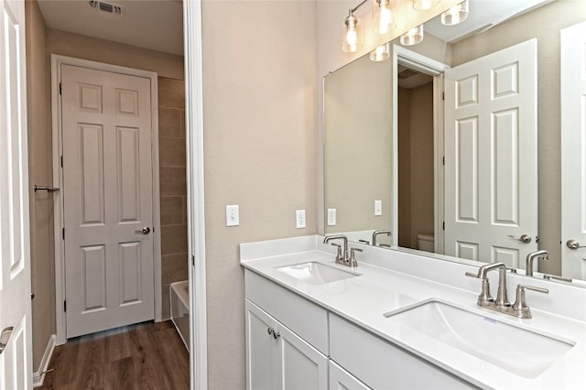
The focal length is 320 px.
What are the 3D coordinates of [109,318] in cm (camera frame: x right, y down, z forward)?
(-163, 109, 280)

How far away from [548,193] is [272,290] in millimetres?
1115

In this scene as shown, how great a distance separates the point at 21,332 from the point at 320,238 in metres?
1.44

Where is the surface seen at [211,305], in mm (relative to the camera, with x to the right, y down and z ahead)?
(-426, 580, 1663)

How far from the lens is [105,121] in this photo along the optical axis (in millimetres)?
2746

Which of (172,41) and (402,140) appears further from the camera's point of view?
(172,41)

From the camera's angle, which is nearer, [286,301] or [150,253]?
[286,301]

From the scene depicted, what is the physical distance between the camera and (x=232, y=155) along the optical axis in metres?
1.71

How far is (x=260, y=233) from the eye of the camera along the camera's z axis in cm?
180

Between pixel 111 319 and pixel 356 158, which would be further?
pixel 111 319

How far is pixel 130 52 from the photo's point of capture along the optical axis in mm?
2879

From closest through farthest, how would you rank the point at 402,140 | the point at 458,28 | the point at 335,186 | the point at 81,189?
1. the point at 458,28
2. the point at 402,140
3. the point at 335,186
4. the point at 81,189

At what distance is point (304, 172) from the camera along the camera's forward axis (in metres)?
1.97

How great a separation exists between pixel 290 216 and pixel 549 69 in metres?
1.34

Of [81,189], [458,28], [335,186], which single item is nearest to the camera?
[458,28]

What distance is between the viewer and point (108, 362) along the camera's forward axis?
2318 millimetres

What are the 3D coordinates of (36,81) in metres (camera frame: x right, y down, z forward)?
(-1.74, -0.76, 2.14)

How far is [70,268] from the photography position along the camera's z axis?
2639mm

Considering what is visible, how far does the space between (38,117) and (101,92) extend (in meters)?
0.65

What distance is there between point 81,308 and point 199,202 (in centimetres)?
195

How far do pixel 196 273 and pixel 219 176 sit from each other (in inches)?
20.2

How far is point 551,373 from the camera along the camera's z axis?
0.68m

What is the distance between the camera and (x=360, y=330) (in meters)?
0.97
